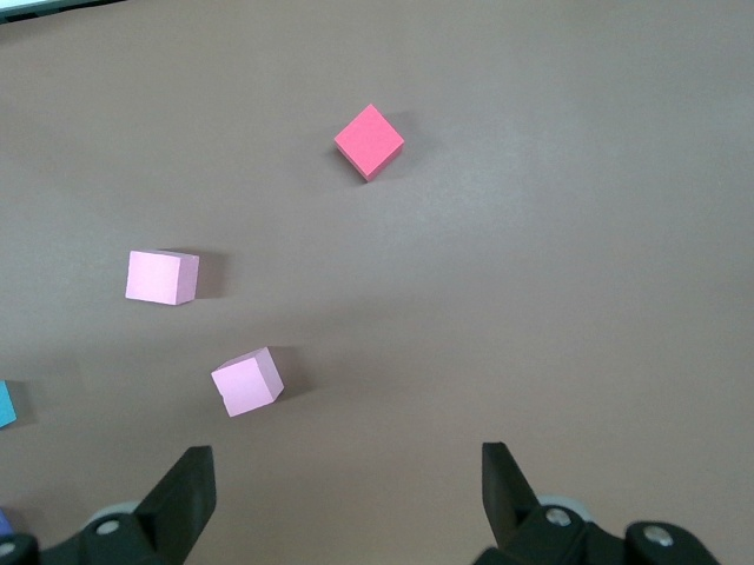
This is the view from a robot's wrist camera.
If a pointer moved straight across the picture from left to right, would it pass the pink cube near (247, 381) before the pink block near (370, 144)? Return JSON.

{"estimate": "yes"}

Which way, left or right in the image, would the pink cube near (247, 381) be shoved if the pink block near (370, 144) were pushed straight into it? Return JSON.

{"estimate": "left"}

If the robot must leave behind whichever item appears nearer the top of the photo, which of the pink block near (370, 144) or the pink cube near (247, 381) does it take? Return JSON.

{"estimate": "the pink cube"}

